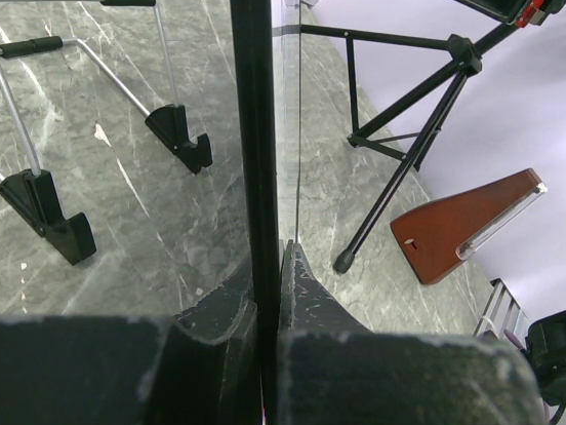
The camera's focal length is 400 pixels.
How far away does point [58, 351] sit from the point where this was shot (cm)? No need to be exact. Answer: 3 cm.
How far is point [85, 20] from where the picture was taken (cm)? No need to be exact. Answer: 41 cm.
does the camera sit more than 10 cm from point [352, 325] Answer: No.
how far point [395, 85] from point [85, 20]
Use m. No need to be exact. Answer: 0.61 m.
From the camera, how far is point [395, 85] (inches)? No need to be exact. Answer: 33 in.
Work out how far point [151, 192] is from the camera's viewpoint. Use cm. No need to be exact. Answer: 36 cm.
